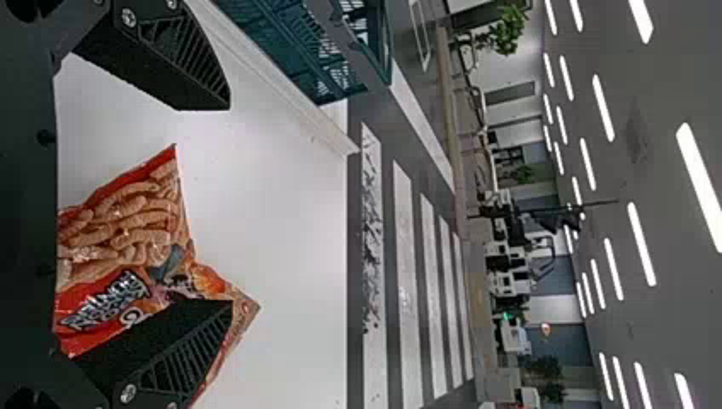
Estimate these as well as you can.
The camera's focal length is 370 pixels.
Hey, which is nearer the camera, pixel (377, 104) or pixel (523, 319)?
Pixel (377, 104)
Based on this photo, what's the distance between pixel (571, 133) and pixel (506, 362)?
5.86 m
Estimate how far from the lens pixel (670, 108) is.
3.96 m
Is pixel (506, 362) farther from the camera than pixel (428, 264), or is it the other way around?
Pixel (506, 362)
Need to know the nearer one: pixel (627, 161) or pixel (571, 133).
Pixel (627, 161)
